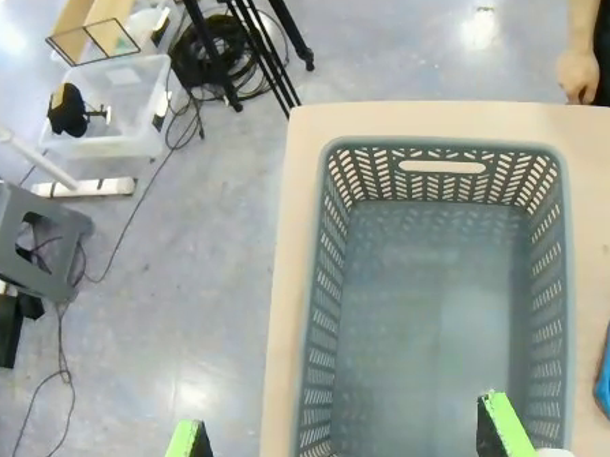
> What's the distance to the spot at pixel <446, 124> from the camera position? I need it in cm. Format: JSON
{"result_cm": 56.8}
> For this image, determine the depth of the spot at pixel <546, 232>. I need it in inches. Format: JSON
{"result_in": 17.0}
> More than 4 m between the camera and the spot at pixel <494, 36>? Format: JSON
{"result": false}
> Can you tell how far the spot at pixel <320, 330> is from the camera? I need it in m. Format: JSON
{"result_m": 0.436}
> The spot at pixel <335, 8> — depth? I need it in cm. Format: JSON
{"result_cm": 179.7}
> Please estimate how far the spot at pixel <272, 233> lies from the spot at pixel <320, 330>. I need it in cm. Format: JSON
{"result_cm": 110.4}
